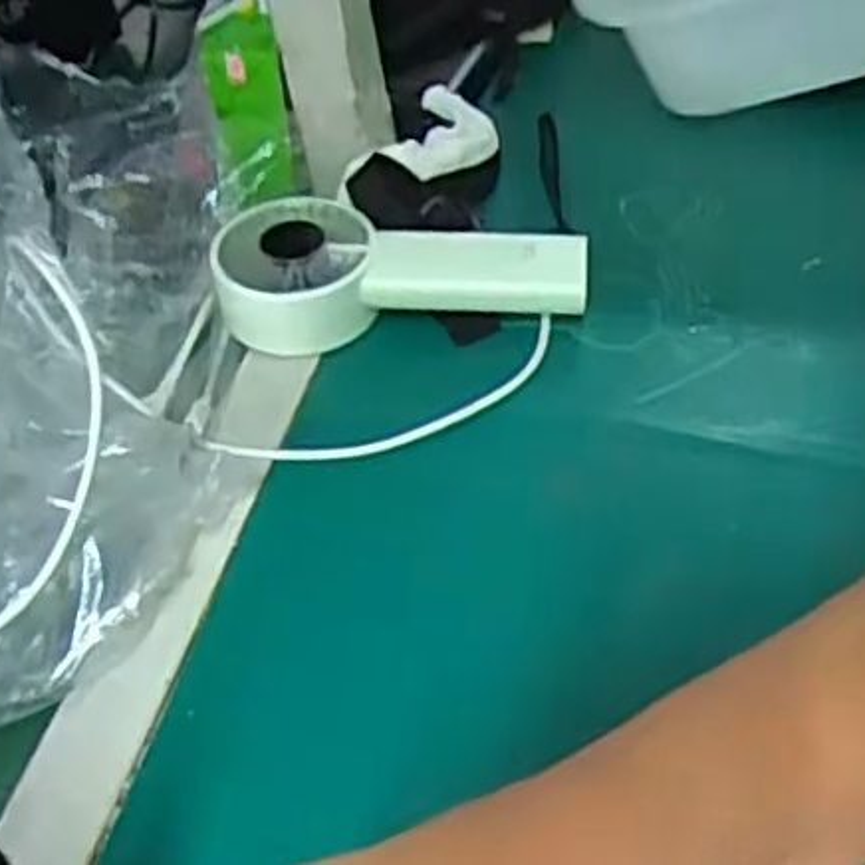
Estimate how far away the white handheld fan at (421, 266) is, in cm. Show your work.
Edge pixels: (212, 275), (588, 275)
Real size ~ 18.4 cm
Size in pixels = 588 - 212 = 376 px
Focal length ~ 1160 px
Depth = focal length * real size / size in pixels = 1160 * 18.4 / 376 = 56.8 cm
